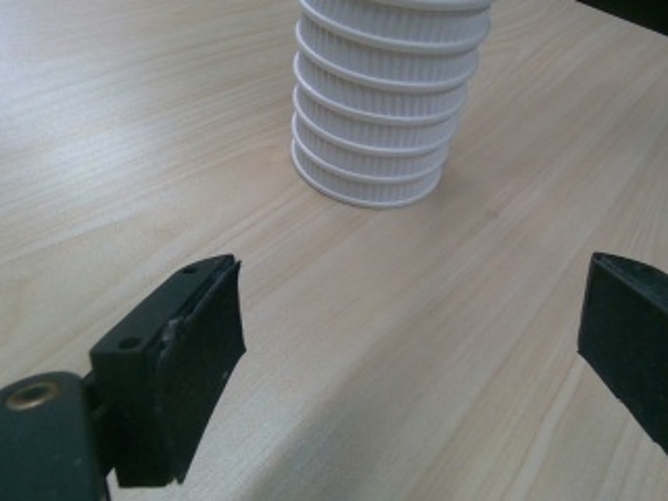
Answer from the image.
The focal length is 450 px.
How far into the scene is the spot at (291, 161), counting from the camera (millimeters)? Approx. 232 mm
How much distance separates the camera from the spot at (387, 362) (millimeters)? Approx. 161 mm
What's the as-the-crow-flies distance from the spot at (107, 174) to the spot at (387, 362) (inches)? Approx. 5.9 in
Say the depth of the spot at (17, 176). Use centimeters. Approx. 20.6 cm
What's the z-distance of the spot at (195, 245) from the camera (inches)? Approx. 7.5 in
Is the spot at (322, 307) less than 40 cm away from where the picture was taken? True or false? True
